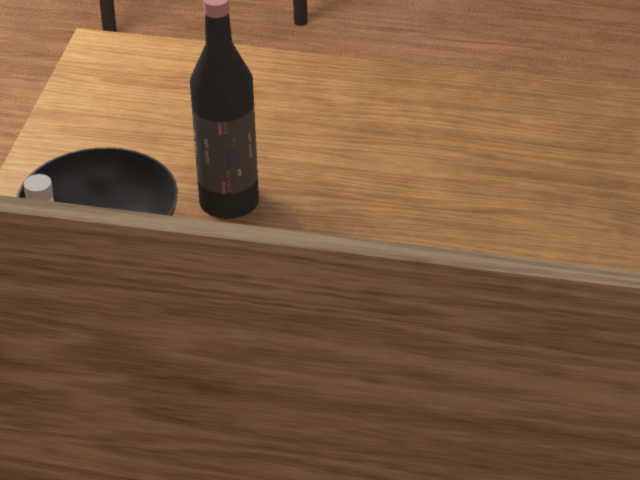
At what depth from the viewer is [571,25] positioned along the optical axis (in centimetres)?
390.5

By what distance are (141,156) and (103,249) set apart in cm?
84.7

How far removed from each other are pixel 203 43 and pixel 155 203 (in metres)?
0.388

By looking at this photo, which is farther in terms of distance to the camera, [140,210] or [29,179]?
[140,210]

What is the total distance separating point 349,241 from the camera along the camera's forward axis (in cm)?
157.3

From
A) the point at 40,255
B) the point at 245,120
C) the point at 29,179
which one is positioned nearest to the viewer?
the point at 40,255

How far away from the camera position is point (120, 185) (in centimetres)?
247.2

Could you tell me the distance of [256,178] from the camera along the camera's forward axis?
96.45 inches

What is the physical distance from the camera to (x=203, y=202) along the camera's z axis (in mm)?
2459

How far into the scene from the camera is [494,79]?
105.24 inches

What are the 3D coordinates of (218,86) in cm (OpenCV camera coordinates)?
(-12.0, -18.2, 233.3)

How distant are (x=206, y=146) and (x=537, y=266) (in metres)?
0.911

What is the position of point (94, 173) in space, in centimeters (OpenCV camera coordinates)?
(-28.3, -8.4, 247.3)

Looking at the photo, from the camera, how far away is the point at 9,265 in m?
1.649

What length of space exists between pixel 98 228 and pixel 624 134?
1.138m

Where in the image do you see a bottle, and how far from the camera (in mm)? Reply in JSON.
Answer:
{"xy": [224, 121], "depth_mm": 2359}

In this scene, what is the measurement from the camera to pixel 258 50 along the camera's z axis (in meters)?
2.738

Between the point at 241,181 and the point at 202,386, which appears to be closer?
the point at 202,386
